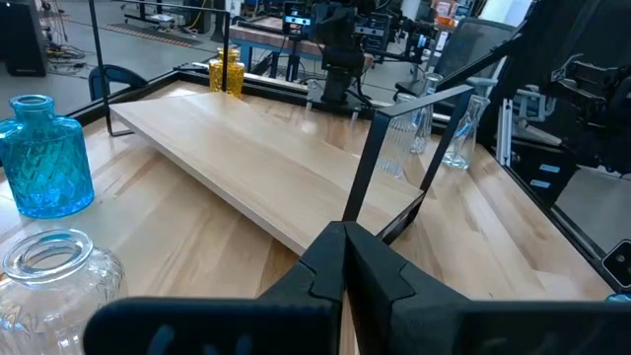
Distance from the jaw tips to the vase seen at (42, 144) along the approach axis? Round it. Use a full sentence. The gripper's remaining advance to be level with the vase seen at (42, 144) is 17 centimetres.
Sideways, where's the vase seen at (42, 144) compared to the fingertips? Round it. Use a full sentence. The side-to-side move that centers the gripper on the vase seen at (42, 144) is 25 centimetres left.
